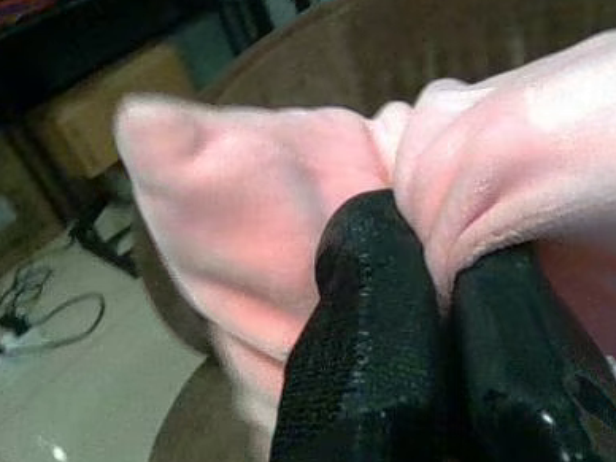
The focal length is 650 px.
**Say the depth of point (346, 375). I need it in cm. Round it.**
6

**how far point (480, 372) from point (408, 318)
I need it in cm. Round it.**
1

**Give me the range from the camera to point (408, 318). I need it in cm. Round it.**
7

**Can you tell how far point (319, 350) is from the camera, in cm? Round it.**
7

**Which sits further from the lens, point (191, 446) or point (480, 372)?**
point (191, 446)

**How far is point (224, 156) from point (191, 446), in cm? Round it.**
67

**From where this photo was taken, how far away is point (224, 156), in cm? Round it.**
10

